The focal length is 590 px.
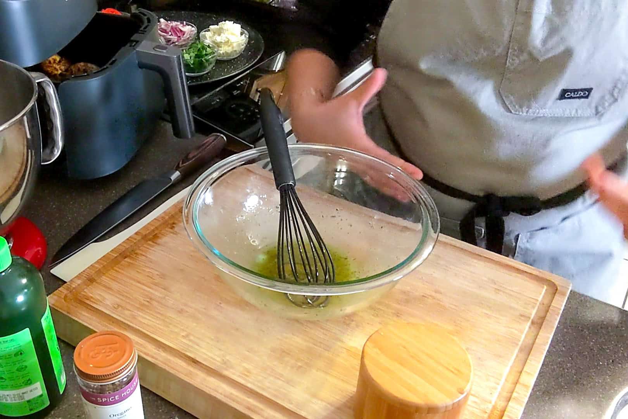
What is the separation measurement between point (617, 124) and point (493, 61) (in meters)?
0.16

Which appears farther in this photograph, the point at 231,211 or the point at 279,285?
the point at 231,211

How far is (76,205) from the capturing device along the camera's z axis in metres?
0.65

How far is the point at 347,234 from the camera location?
0.61m

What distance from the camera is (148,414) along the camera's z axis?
47cm

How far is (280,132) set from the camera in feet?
1.73

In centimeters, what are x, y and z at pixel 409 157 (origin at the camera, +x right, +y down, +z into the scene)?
(12, -7, 75)

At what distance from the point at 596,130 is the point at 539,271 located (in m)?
0.20

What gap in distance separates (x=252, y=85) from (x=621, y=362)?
677 mm

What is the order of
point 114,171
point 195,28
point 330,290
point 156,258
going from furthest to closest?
point 195,28 → point 114,171 → point 156,258 → point 330,290

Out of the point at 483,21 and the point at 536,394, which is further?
the point at 483,21

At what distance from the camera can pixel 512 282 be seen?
58cm

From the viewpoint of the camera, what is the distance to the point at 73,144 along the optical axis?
62cm

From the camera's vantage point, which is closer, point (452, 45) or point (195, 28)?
point (452, 45)

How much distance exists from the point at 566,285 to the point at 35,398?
0.48 m

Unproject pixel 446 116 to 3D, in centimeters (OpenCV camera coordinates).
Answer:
(16, -11, 69)

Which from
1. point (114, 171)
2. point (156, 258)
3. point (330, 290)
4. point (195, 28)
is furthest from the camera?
point (195, 28)

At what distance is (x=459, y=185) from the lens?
719 mm

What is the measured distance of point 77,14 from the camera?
565 mm

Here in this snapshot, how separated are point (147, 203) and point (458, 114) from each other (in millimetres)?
371

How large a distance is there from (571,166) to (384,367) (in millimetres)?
411

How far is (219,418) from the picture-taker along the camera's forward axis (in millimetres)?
461

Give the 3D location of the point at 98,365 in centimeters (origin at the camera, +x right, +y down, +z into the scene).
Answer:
(-14, 10, 37)
